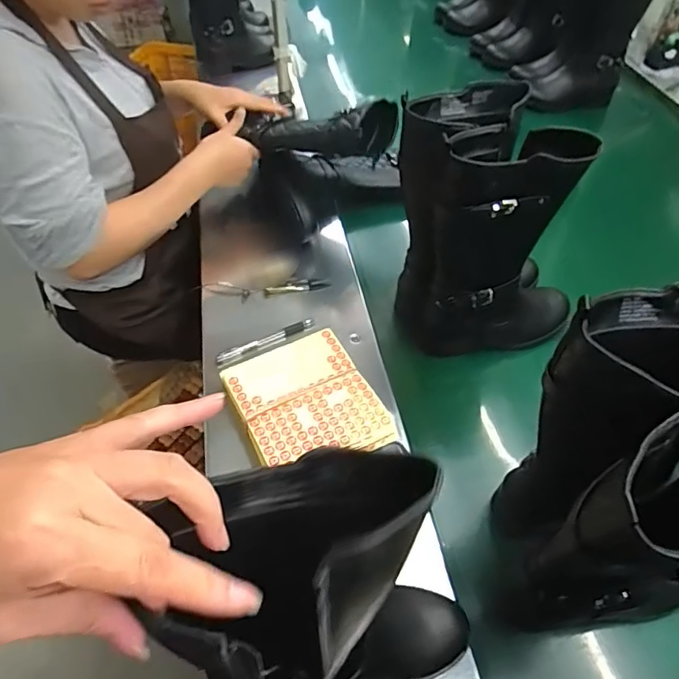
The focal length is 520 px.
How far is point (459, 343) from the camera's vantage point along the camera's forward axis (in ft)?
2.426

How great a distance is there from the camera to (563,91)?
123.3 centimetres

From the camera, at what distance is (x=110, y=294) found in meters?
0.883

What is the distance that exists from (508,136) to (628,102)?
3.603 feet

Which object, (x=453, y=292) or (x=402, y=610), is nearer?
(x=402, y=610)

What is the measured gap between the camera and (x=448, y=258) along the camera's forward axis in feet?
2.041

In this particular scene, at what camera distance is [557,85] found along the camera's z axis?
1228mm

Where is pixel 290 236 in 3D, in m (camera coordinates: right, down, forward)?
(-0.093, -0.193, 0.973)

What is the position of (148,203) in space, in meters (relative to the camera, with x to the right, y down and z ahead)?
(-0.285, -0.203, 0.771)

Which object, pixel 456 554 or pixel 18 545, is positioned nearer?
pixel 18 545

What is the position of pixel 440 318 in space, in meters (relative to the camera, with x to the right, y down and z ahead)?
(0.134, -0.028, 0.689)

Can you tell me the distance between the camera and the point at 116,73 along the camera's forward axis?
31.35 inches

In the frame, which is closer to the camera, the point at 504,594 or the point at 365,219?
the point at 504,594

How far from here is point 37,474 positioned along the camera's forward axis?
0.631 ft

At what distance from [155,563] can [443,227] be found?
1.585 feet

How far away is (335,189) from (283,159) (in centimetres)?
11.7

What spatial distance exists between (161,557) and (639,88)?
5.334ft

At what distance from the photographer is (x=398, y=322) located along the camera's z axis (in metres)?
0.820

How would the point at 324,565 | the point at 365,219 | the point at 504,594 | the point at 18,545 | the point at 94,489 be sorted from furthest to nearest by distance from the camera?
1. the point at 365,219
2. the point at 504,594
3. the point at 324,565
4. the point at 94,489
5. the point at 18,545

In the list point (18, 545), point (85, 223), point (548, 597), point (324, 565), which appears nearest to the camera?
point (18, 545)

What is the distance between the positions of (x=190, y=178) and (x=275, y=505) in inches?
24.78

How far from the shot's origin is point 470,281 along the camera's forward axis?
65.4 centimetres

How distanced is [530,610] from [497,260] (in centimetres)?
38.1
